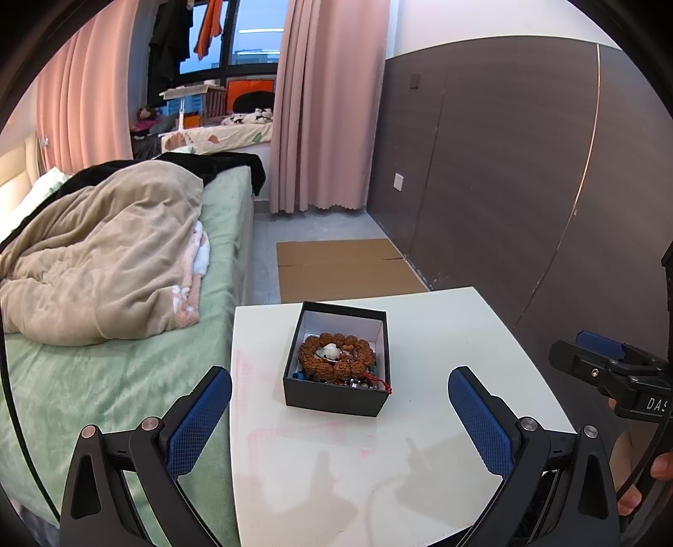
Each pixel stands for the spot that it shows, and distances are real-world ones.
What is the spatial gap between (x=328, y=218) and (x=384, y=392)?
1.63 meters

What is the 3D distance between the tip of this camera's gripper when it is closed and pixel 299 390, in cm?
13.2

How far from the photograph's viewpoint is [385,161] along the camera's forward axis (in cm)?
148.9

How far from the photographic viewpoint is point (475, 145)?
0.75 m

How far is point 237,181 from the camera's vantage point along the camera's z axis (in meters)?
0.92

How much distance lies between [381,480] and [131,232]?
58.9 cm

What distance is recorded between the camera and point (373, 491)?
0.640 feet

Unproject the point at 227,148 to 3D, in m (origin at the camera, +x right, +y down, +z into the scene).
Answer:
(-0.704, -0.917, 1.355)

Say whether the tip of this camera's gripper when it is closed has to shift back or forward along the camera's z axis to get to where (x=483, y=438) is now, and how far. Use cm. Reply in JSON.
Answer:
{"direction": "back", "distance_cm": 6.1}

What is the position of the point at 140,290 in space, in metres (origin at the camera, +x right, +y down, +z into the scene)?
(-0.294, -0.003, 0.302)

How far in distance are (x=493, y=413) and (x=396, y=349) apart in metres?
0.28

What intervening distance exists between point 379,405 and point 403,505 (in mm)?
112

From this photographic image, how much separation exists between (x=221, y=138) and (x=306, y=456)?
1.74m

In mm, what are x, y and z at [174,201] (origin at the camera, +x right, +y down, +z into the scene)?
(-402, -223, 513)

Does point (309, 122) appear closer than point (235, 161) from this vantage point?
No

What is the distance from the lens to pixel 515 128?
0.56 meters

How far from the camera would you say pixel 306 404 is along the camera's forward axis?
0.26 m

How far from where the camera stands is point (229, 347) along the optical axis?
13.58 inches

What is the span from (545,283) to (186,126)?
222.2cm

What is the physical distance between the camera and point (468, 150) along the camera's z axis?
797mm

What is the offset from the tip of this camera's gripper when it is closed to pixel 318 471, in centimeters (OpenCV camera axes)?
(-2.0, 14.0, 7.9)

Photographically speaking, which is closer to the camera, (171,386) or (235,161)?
(171,386)

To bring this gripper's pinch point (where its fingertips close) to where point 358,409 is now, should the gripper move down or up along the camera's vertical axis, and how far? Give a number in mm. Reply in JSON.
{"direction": "down", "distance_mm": 88}

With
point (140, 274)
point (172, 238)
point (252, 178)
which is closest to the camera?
point (140, 274)

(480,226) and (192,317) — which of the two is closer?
(192,317)

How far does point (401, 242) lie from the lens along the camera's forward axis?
141.8 cm

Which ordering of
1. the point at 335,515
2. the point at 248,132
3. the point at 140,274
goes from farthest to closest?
1. the point at 248,132
2. the point at 140,274
3. the point at 335,515
